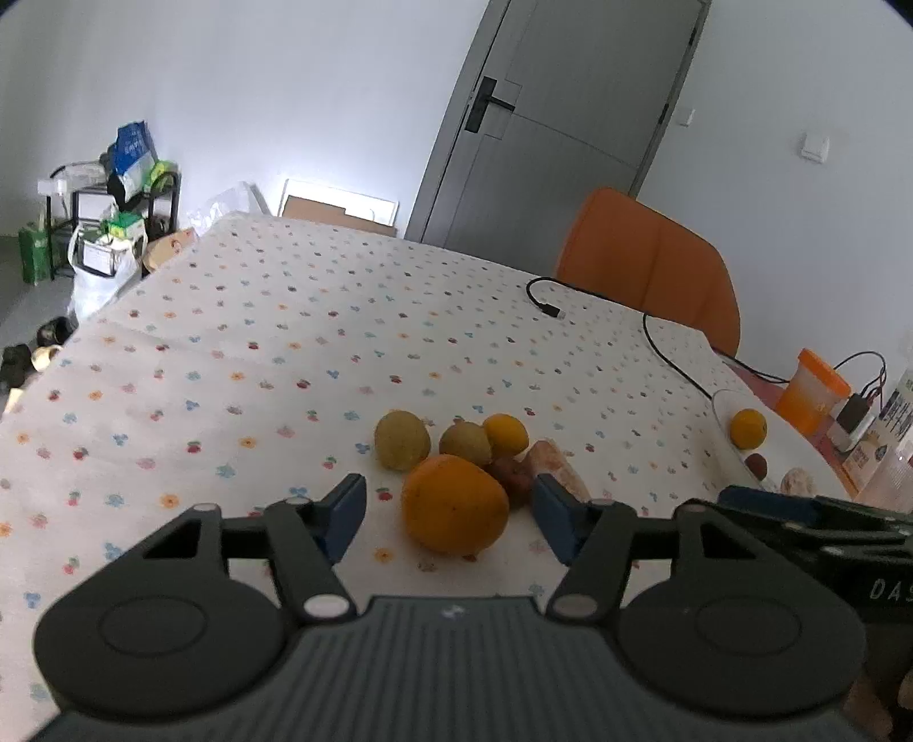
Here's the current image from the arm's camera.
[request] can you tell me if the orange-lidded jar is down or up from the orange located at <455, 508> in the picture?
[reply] up
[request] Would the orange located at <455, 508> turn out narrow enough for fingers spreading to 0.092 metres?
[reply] yes
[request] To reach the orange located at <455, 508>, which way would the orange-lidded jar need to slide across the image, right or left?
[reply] left
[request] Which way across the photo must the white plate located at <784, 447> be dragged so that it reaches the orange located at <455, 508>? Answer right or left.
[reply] left
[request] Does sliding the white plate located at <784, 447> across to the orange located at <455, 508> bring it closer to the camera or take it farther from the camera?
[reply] closer
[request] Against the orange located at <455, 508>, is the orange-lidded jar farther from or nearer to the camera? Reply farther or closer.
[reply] farther
